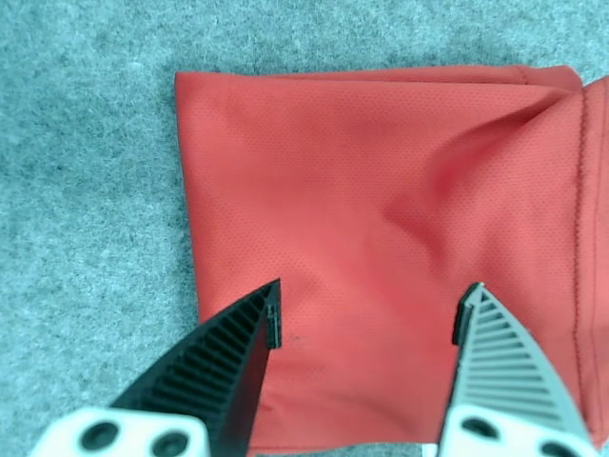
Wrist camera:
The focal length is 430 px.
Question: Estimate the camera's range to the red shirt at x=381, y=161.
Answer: The camera is separated from the red shirt at x=381, y=161 by 15.6 cm.

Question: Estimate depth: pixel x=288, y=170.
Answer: Pixel x=288, y=170 sits 15.7 cm from the camera.

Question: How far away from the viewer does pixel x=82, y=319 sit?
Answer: In this image, the depth of pixel x=82, y=319 is roughly 17.1 cm.

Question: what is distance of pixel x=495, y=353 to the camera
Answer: In camera coordinates, pixel x=495, y=353 has a depth of 9.2 cm.

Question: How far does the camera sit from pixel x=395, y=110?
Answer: The range from the camera to pixel x=395, y=110 is 15.3 cm.

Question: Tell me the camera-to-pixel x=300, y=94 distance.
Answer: The camera sees pixel x=300, y=94 at a depth of 15.2 cm.

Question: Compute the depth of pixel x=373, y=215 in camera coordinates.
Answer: Pixel x=373, y=215 sits 16.2 cm from the camera.

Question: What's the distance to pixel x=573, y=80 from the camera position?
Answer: Along the camera's viewing axis, pixel x=573, y=80 is 15.6 cm out.

